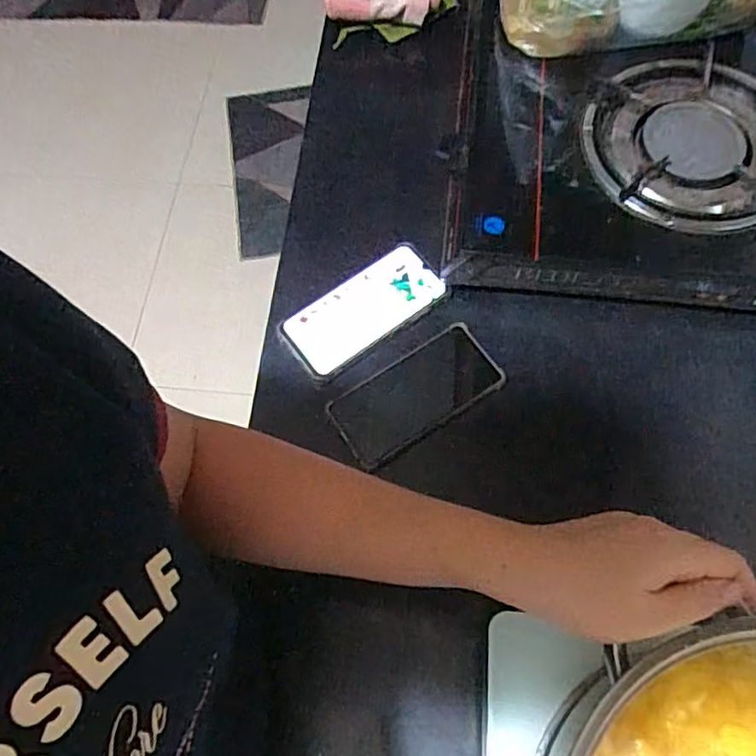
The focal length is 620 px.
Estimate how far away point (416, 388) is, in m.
0.587
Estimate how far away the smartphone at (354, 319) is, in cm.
62.6
